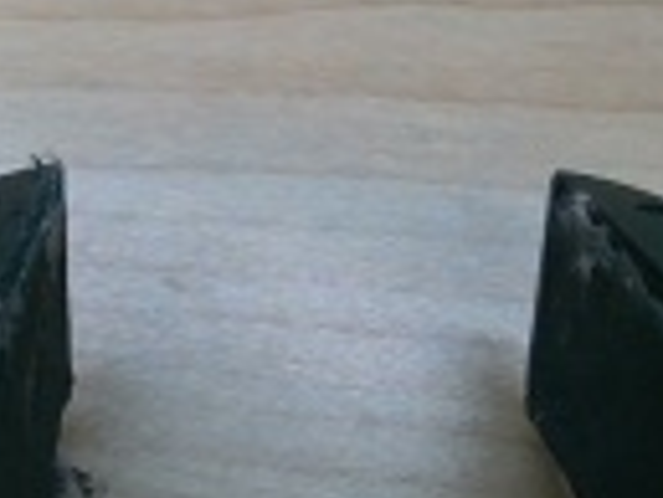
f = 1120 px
How far is the spot at 203,187 from me, looking through this camera? Round it. Spell it out.
Answer:
Five inches
Say the depth of the spot at 346,136. Round it. Spell it out.
Answer:
Five inches
So how far away from us is the spot at 352,223 in this picture? Round it. Spell it out.
Answer:
Five inches
Estimate the distance from the camera to the spot at 233,28. Round it. Spell it out.
Answer:
Five inches
Looking at this photo, what's the depth of the spot at 285,305? Round it. Spell it out.
Answer:
Five inches
what depth is the spot at 156,223 at
Round it. Spell it out.
Answer:
Five inches
What's the distance to the spot at 459,12 from the camera position? Round it. Spell it out.
Answer:
Five inches
